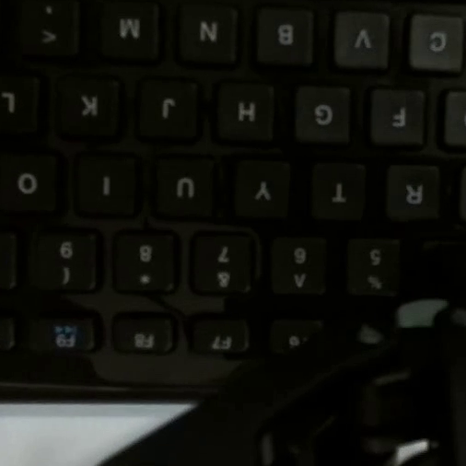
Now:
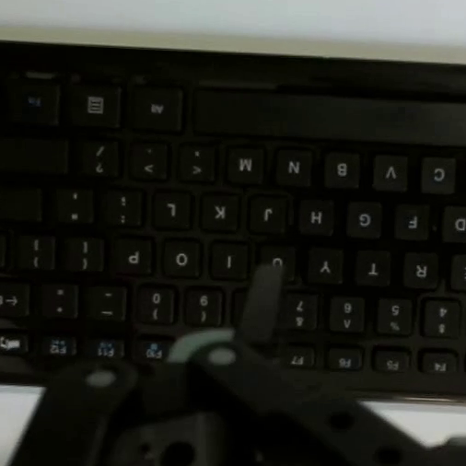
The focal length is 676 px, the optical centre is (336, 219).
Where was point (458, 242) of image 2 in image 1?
out of view
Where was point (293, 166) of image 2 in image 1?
[207, 30]
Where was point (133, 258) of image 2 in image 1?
out of view
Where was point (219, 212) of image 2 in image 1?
[88, 105]
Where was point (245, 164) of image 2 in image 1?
[129, 27]
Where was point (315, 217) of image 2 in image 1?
[244, 112]
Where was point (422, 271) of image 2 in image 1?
[415, 194]
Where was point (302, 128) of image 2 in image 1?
out of view
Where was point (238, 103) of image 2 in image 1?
out of view
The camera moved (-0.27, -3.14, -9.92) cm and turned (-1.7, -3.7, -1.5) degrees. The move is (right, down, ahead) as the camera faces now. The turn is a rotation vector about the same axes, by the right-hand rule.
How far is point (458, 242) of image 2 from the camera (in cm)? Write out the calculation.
Match in image 1: out of view, so can't triangulate
Depth by eye ≈ 26.7 cm
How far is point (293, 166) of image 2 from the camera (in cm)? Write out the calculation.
Match in image 1: (207, 30)
Lens distortion: small
Without the rotation = (207, 30) rotated by (1.7, 3.7, 1.5) degrees = (256, 7)
Parallax in y = 7 − 166 = -159 px
Pixels from centre = 7 − 219 = -212 px
Depth = (focal length × move down − pixels from centre × move ahead) ÷ parallax = (676 × (-3.14) − (-212) × (-9.92)) ÷ (-159) = (-2122.64 − 2103.04) ÷ (-159) = -4225.68 ÷ (-159) = 26.6 cm
